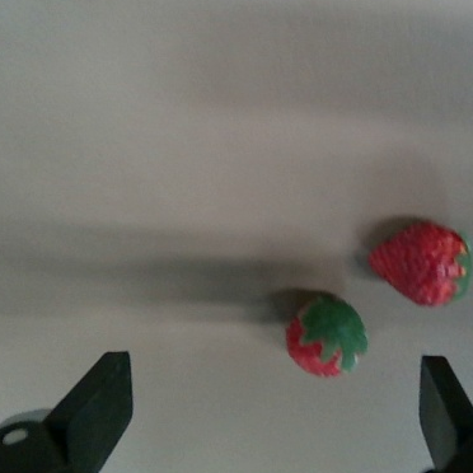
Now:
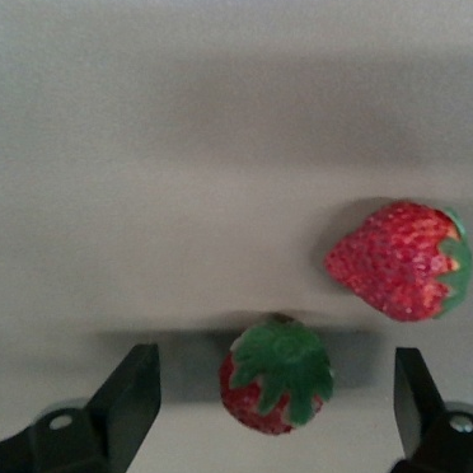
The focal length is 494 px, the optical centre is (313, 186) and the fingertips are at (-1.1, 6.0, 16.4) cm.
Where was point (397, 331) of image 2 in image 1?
[417, 311]
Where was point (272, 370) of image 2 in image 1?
[330, 335]
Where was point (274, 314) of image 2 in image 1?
[325, 294]
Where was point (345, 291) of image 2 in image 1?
[382, 280]
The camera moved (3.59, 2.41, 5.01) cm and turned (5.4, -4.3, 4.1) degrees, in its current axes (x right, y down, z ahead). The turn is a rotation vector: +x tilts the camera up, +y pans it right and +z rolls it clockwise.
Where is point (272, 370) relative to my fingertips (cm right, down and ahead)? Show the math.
Match in image 1: (330, 335)
Lens distortion: small
With the camera's turn undone = (330, 335) rotated by (-5.4, 4.3, -4.1) degrees = (381, 386)
Shift in x = 381 - 272 = 109 px
Pixels from centre = 381 - 313 = 68 px
Depth = (focal length * move right - pixels from centre * move ahead) / shift = (494 * 3.59 - 68 * 5.01) / 109 = (1773.46 - 340.68) / 109 = 1432.78 / 109 = 13.1 cm
Right of the camera = (x - centre x) * depth / focal length = (272 - 313) * 13.1 / 494 = -1.1 cm
Down from the camera = (y - centre y) * depth / focal length = (370 - 186) * 13.1 / 494 = 4.9 cm
From the fingertips = (right, down, depth) - fingertips = (-1.1, 4.9, 13.1) - (-1.1, 6.0, 16.4) = (0.0, -1.1, -3.3) cm
Is that point where the fingertips would close? maybe
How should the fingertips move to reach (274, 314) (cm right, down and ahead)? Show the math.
Match in image 1: (325, 294)
Lens distortion: small
With the camera's turn undone = (325, 294) rotated by (-5.4, 4.3, -4.1) degrees = (373, 342)
Shift in x = 373 - 274 = 99 px
Pixels from centre = 373 - 313 = 60 px
Depth = (focal length * move right - pixels from centre * move ahead) / shift = (494 * 3.59 - 60 * 5.01) / 99 = (1773.46 - 300.6) / 99 = 1472.86 / 99 = 14.9 cm
Right of the camera = (x - centre x) * depth / focal length = (274 - 313) * 14.9 / 494 = -1.2 cm
Down from the camera = (y - centre y) * depth / focal length = (314 - 186) * 14.9 / 494 = 3.9 cm
From the fingertips = (right, down, depth) - fingertips = (-1.2, 3.9, 14.9) - (-1.1, 6.0, 16.4) = (-0.1, -2.1, -1.5) cm
Is that point where the fingertips would close? no
